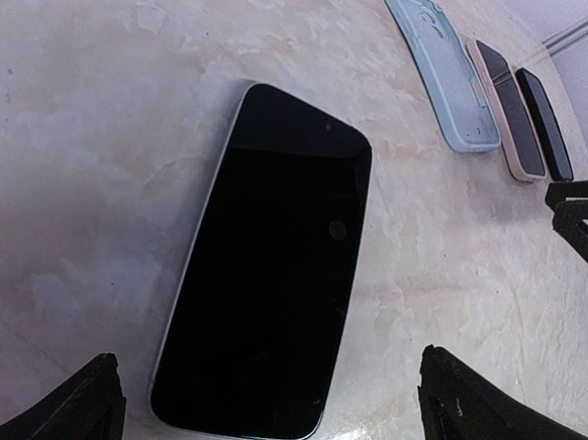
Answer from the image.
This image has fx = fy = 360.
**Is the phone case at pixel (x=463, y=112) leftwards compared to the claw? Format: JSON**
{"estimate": false}

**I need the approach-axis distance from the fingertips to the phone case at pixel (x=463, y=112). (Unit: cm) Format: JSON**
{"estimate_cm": 18.9}

